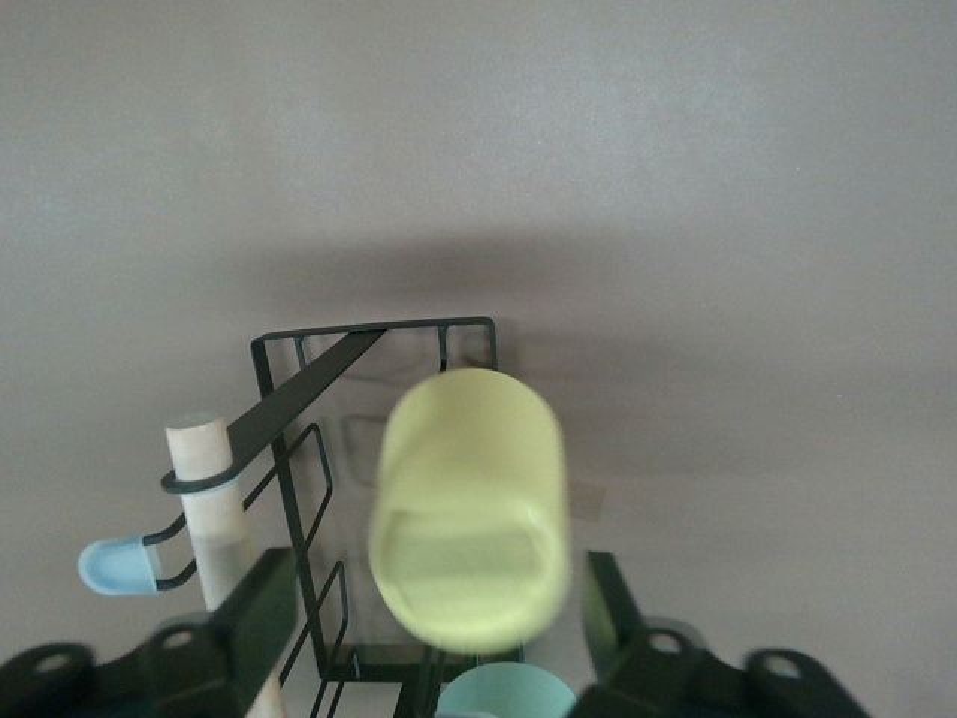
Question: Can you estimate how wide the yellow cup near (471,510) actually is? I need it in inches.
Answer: Approx. 2.5 in.

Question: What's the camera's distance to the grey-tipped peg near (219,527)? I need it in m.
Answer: Approx. 0.149 m.

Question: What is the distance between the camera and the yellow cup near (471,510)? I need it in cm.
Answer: Approx. 17.7 cm.

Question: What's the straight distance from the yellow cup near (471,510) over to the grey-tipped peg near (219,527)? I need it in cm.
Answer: Approx. 7.1 cm.

